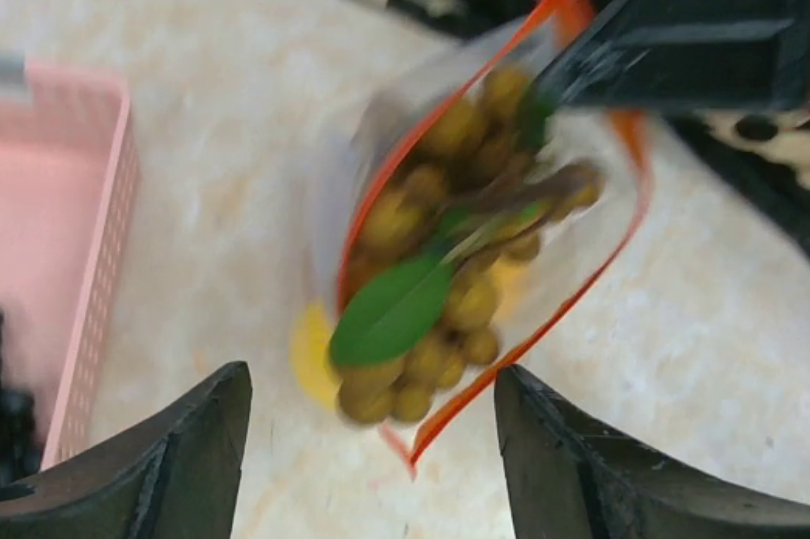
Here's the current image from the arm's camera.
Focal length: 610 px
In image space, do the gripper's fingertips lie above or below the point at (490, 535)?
above
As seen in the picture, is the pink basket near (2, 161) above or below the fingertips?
above
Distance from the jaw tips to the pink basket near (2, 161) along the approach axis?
26.1 centimeters
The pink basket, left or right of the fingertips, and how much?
left by 26.2 centimeters
